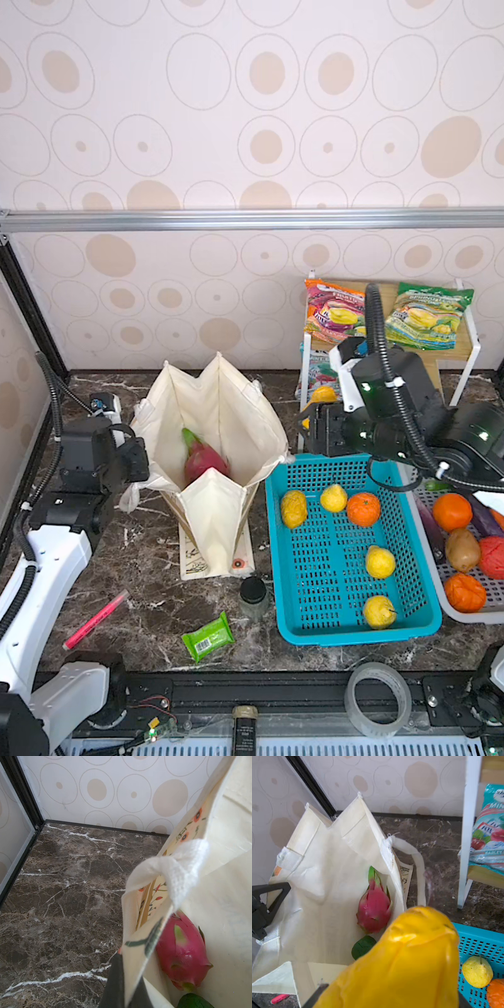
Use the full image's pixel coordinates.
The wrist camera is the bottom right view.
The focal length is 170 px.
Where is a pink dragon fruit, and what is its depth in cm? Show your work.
Position in the image: (374, 908)
Edges: (361, 897), (391, 906)
Apparent size = √((391 − 361)² + (906 − 897)²) = 31 px
Actual size ≈ 8.0 cm
Depth = focal length × actual size / apparent size = 170 × 8.0 / 31 = 43.9 cm
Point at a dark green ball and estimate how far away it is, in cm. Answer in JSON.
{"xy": [363, 946], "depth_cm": 40.3}
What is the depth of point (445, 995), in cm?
7.1
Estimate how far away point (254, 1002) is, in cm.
52.3
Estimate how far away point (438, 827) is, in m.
0.552
